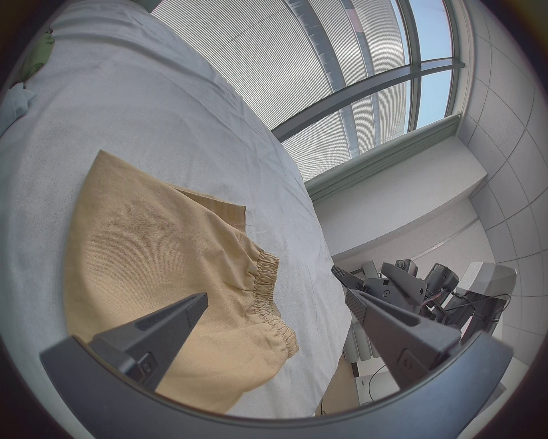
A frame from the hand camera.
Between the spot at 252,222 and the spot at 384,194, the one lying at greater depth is the spot at 384,194.
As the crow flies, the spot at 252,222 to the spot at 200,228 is 6.5 in.
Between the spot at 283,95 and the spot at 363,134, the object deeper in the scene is the spot at 363,134.
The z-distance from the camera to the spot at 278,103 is 39.9 in.
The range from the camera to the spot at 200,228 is 5.5 in.
